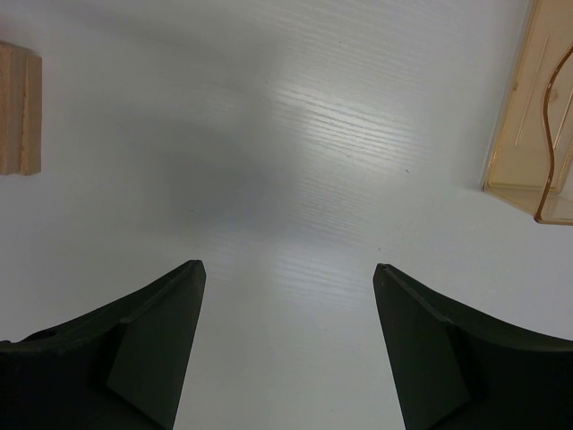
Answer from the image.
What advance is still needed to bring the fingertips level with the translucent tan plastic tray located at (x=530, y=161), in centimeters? 13.0cm
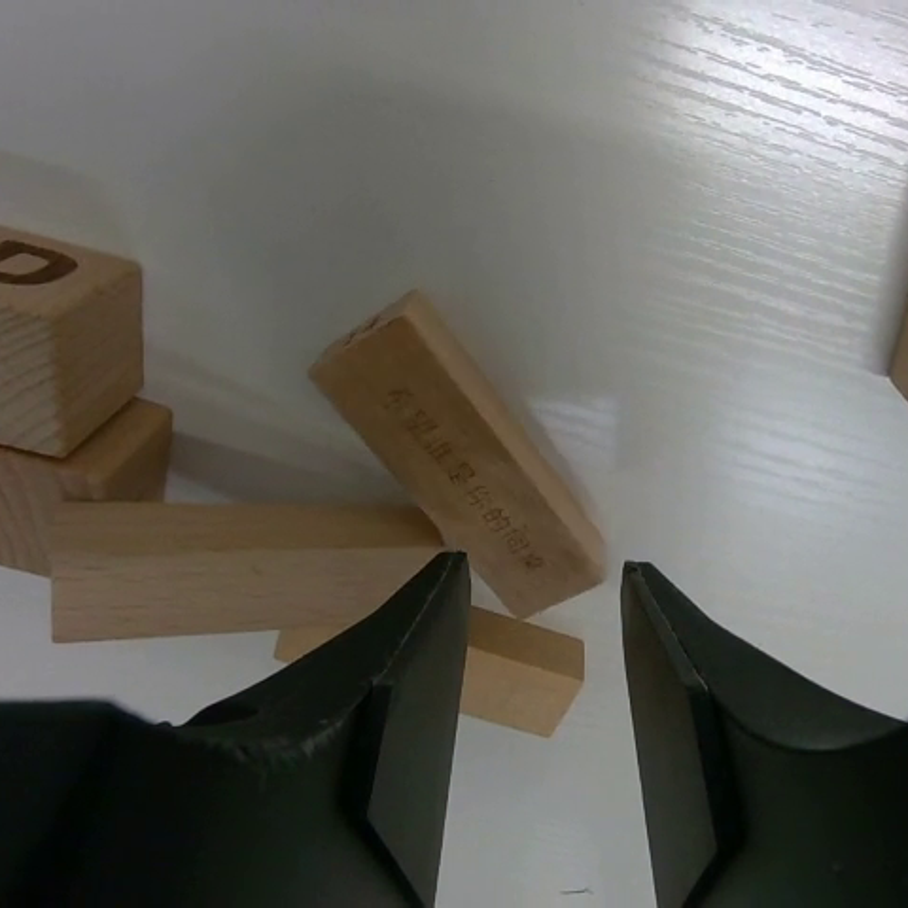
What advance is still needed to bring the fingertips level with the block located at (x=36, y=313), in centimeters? 1.9cm
